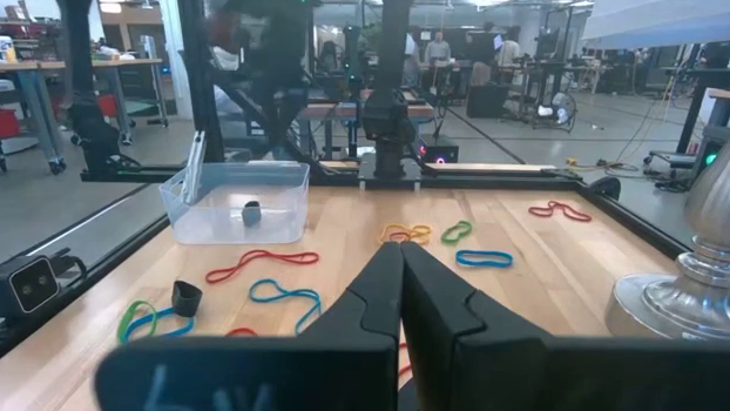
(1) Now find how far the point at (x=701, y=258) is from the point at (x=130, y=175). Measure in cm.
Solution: I get 90.2 centimeters.
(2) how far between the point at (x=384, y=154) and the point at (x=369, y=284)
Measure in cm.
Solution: Around 67.7 centimeters, point to point.
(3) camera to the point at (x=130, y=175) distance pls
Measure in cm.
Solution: 78.0 centimeters.
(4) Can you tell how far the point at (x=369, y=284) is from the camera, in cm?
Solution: That's 7.9 centimeters.
